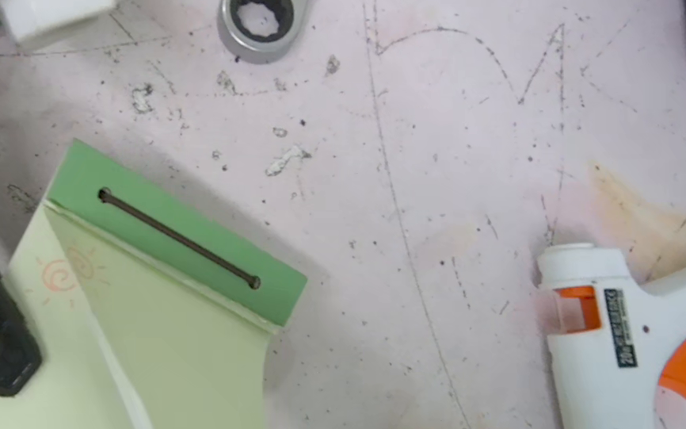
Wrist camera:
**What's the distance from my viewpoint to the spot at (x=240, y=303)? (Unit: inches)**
I'd say 7.0 in.

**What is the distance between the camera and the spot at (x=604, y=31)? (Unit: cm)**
Estimated at 32.1 cm.

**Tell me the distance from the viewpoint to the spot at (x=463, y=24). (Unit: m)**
Roughly 0.288 m.

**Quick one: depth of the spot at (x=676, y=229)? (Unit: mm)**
Somewhere near 309 mm.

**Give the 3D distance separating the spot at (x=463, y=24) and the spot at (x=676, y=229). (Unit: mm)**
Straight line: 134 mm.

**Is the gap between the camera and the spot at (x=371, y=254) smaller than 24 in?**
yes

